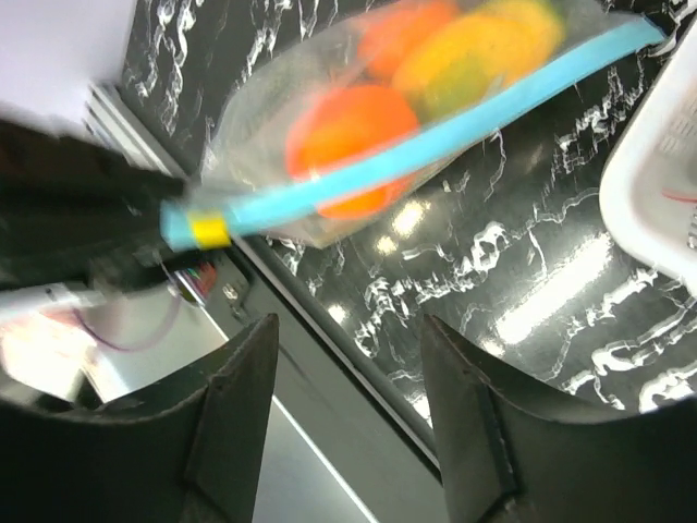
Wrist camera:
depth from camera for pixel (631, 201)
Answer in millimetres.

211

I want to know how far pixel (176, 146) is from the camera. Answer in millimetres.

565

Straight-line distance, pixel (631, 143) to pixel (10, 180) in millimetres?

258

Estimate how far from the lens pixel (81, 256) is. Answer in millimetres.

158

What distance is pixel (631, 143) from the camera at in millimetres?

206

